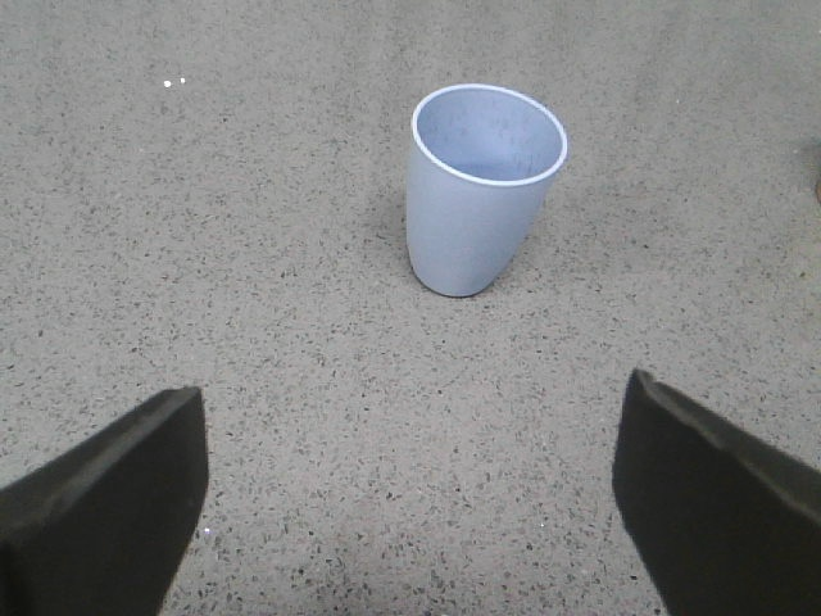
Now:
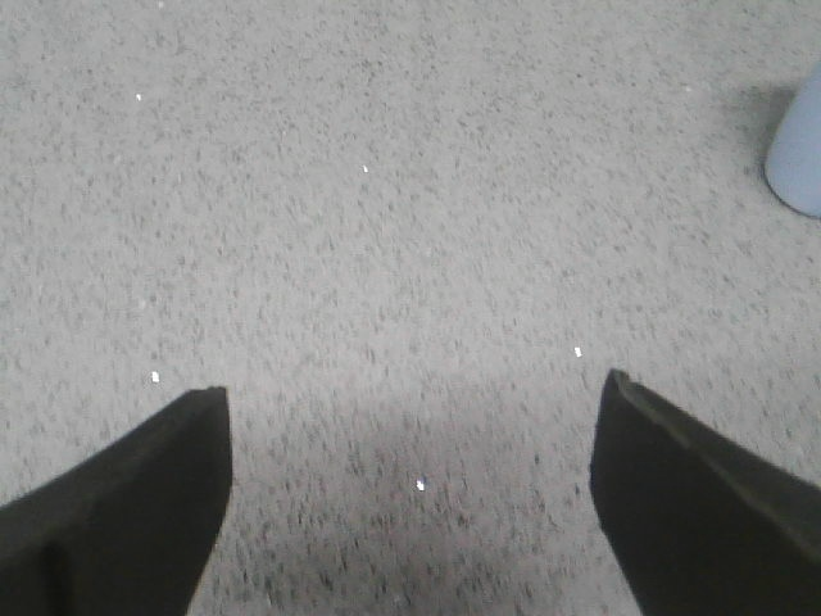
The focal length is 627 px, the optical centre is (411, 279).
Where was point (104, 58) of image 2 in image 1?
[115, 119]
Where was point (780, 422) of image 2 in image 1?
hidden
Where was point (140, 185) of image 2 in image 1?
[136, 215]
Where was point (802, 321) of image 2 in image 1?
[673, 353]
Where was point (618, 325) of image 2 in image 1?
[527, 347]
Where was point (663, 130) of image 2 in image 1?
[569, 207]
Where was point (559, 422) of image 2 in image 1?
[475, 418]
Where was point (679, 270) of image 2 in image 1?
[577, 309]
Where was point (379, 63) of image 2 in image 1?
[344, 141]
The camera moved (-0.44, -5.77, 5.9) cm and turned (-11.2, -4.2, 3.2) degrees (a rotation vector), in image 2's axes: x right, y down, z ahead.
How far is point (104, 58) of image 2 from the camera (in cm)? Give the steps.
Same point in image 1: (115, 119)
Lens distortion: small
With the camera's turn undone = (115, 119) rotated by (11.2, 4.2, -3.2) degrees = (139, 4)
Shift in y = 4 - 58 = -54 px
Pixels from centre = 4 - 279 = -275 px
Depth = (focal length · move down - pixels from centre · move ahead) / shift = (627 · (-5.77) - (-275) · 5.9) / (-54) = (-3617.79 - (-1622.5)) / (-54) = -1995.29 / (-54) = 36.9 cm
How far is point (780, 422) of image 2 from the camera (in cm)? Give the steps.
Same point in image 1: hidden, so can't triangulate
Depth ≈ 27.9 cm
